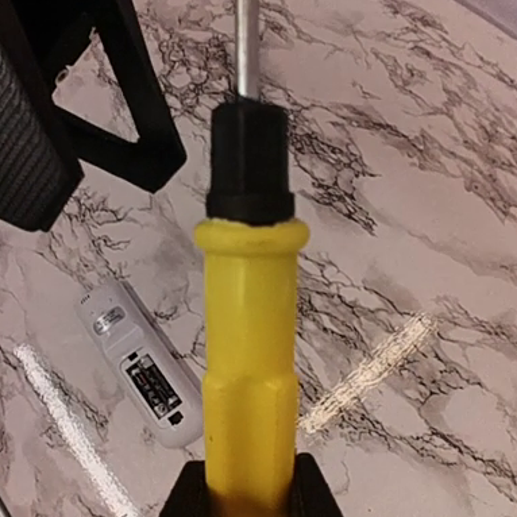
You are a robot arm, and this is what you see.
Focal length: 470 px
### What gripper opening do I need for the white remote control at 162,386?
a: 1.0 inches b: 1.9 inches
b

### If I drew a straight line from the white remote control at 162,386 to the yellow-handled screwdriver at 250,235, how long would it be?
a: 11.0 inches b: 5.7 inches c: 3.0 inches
a

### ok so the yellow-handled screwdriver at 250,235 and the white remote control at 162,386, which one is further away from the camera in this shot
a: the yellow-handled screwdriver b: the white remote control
b

